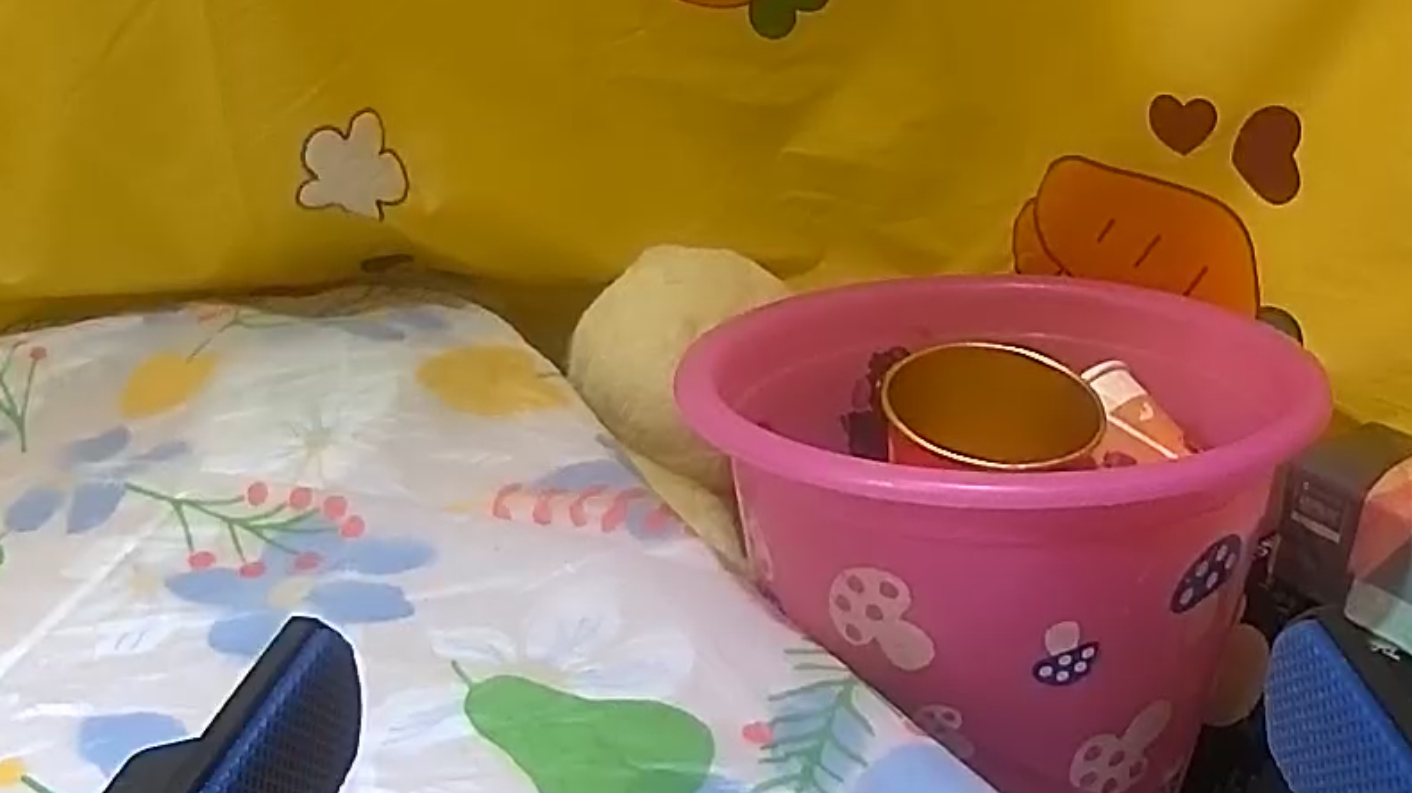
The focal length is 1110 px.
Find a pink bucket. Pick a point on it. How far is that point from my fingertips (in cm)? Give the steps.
Where the fingertips would meet: at (815, 634), depth ≈ 12.9 cm
Pink bucket: at (1048, 624), depth ≈ 32.7 cm
Ahead = object depth - fingertip depth = 32.7 - 12.9 = 19.8 cm
Right of the fingertips ≈ 7.3 cm
Down from the fingertips ≈ 5.4 cm
Distance = sqrt(ahead^2 + right^2 + down^2) = sqrt(19.8^2 + 7.3^2 + 5.4^2) = 21.8 cm
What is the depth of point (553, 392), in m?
0.537
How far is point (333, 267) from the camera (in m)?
0.618
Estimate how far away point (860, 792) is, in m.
0.295
